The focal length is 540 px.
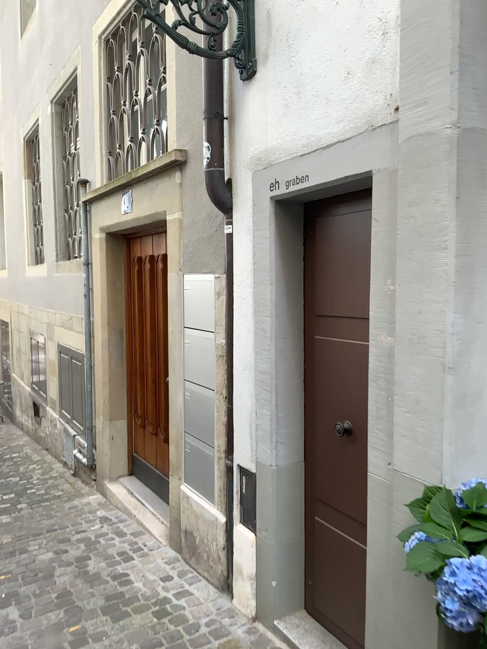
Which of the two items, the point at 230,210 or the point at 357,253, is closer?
the point at 357,253

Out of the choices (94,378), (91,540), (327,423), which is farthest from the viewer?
(94,378)

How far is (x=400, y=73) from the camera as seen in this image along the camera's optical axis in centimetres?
167

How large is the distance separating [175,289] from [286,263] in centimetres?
105

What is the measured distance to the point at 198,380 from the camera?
314 centimetres

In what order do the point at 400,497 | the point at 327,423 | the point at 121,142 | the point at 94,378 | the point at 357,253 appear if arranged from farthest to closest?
the point at 94,378 > the point at 121,142 > the point at 327,423 > the point at 357,253 > the point at 400,497

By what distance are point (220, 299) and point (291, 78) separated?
1107 mm

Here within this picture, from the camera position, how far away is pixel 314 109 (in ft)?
6.74

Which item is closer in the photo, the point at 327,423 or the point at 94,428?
the point at 327,423

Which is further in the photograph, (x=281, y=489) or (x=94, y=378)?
(x=94, y=378)

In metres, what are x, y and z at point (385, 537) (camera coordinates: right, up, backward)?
(0.47, -0.72, -1.82)

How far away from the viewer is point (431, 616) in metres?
1.66

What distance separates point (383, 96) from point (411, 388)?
0.94m

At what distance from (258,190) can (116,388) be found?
278 centimetres

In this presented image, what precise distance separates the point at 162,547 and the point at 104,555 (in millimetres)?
373

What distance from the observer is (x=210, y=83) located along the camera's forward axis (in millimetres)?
2523

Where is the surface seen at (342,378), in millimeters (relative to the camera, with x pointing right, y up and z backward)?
(407, -230, -2260)

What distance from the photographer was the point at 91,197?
4711mm

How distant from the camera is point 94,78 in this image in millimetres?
4738

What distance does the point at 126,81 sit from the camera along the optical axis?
4137 millimetres

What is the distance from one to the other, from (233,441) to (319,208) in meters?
1.23

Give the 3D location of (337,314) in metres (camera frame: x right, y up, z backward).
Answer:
(0.39, 0.03, -2.27)

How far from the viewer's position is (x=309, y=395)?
2504mm
